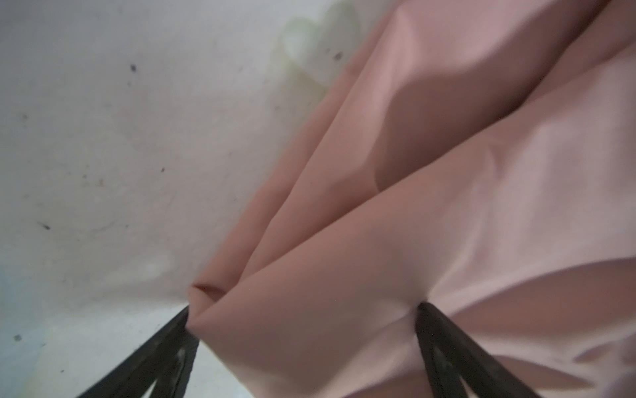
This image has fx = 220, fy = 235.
Input: Let me know the depth of the surface at (190, 224). Answer in a sentence.
Output: The z-distance from the camera to the surface at (190, 224) is 3.9 inches.
Input: Along the viewing direction, how far away is the surface at (386, 373)? Answer in a sentence.
Output: From where the picture was taken, the surface at (386, 373) is about 3.8 inches away.
Input: Which is at a greater distance from the camera, the surface at (118, 304) or the surface at (491, 371)? Answer in a sentence.
Output: Of the surface at (118, 304) and the surface at (491, 371), the more distant from the viewpoint is the surface at (118, 304).
Input: I want to know how far the surface at (187, 210) is from the camera. Answer in a sentence.
Output: The photo places the surface at (187, 210) at a depth of 3.8 inches.
Input: At what distance from the camera does the surface at (284, 107) appear? Answer in a sentence.
Output: From the viewpoint of this photo, the surface at (284, 107) is 3.7 inches away.
Input: How far does the camera sit from the surface at (101, 133)? Answer in a sentence.
Output: In this image, the depth of the surface at (101, 133) is roughly 3.5 inches.
